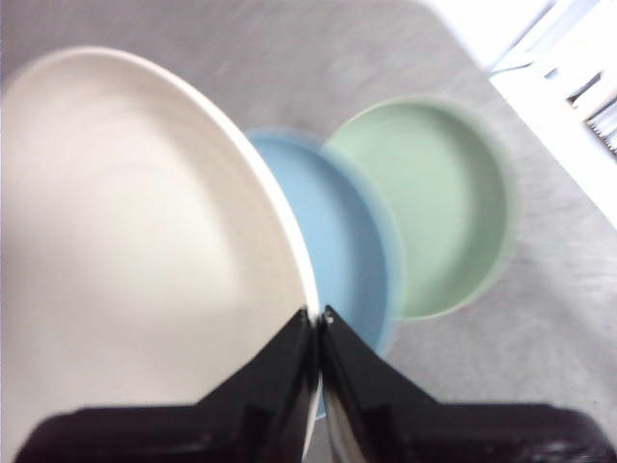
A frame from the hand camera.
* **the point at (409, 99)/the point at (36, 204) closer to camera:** the point at (36, 204)
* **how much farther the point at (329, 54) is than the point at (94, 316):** 18 inches
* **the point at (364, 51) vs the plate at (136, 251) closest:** the plate at (136, 251)
